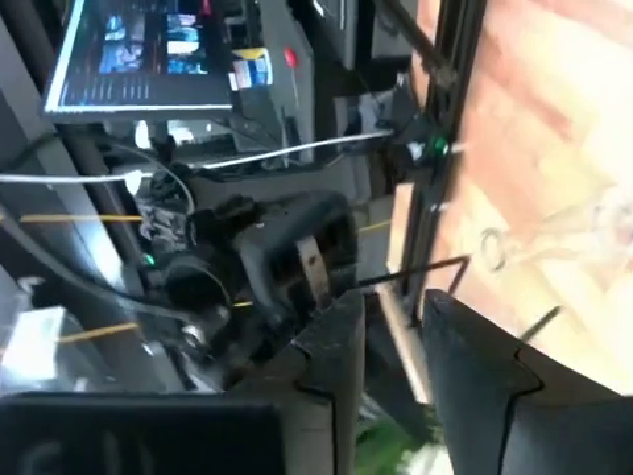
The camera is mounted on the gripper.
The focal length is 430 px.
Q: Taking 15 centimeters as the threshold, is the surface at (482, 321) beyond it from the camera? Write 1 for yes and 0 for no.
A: 0
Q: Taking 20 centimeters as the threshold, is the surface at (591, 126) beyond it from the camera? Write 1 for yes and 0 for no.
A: 1
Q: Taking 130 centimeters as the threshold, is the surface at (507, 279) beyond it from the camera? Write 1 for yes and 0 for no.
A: 0
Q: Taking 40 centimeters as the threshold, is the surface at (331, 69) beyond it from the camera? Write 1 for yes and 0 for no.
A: 1
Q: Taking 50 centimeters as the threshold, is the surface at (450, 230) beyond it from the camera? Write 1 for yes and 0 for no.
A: 1
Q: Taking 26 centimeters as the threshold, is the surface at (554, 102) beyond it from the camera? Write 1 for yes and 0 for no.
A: 1
